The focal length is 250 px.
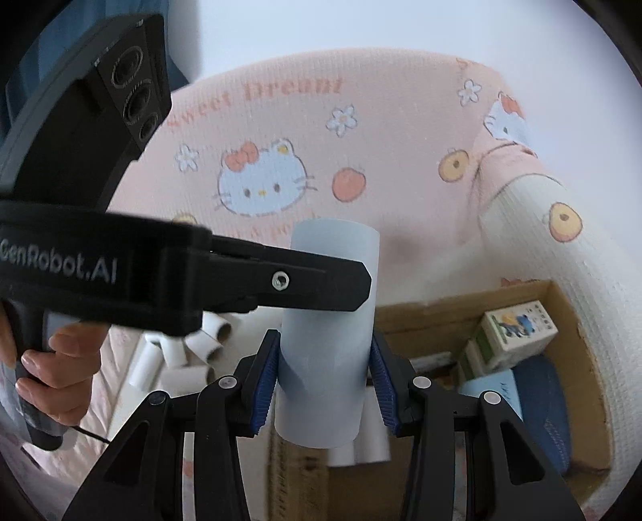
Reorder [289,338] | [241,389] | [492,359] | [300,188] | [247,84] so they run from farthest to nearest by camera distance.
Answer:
[300,188] → [247,84] → [492,359] → [289,338] → [241,389]

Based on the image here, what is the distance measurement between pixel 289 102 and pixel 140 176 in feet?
1.159

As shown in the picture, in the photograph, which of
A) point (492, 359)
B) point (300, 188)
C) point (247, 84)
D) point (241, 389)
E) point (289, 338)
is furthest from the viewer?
point (300, 188)

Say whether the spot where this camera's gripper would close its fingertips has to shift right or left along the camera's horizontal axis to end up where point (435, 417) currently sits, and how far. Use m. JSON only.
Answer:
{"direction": "right", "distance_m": 0.032}

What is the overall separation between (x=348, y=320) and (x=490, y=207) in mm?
363

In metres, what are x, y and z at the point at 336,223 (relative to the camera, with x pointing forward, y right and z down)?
(0.104, 0.007, -0.019)

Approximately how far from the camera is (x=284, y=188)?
0.452 meters

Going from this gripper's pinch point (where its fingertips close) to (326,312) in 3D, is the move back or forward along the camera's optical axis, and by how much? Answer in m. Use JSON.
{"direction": "back", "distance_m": 0.032}

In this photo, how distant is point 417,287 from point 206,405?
0.404m

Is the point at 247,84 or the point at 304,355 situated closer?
the point at 304,355

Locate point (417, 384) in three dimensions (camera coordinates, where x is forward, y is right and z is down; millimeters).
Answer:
(73, 33, 39)

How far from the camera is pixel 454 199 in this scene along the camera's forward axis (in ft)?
1.362

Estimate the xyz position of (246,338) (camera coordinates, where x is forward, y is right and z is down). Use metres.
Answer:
(0.402, -0.128, 0.120)

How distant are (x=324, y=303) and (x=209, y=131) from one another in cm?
43.9

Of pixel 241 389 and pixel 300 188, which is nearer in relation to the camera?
pixel 241 389

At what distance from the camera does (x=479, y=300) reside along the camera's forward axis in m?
0.196

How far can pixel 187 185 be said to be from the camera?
1.415 feet

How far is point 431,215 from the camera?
451 millimetres

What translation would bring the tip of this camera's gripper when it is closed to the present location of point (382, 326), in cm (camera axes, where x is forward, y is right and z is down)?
(8.8, 5.5, 1.5)

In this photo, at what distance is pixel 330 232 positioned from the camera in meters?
0.104

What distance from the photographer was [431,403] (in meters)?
0.063

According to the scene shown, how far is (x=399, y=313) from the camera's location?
206 millimetres

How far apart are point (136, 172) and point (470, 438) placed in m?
0.629

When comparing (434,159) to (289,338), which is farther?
(434,159)

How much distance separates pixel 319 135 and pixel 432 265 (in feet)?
1.047

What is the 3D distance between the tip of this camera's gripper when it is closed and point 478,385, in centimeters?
14.8

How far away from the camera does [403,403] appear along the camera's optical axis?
0.069 m
